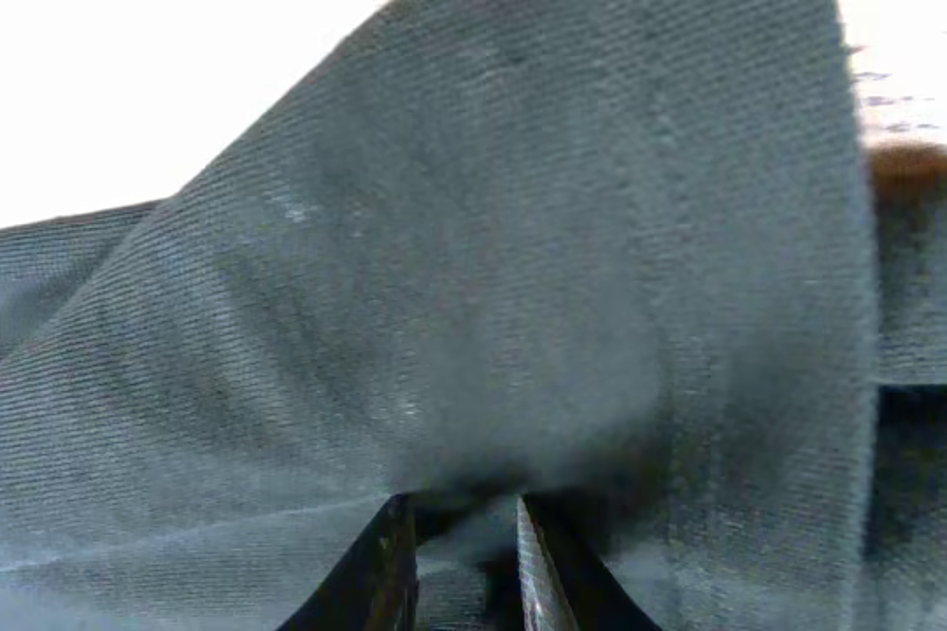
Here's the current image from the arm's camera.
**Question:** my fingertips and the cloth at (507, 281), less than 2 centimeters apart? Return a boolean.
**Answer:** False

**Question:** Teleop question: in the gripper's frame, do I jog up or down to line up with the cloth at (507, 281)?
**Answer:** Up

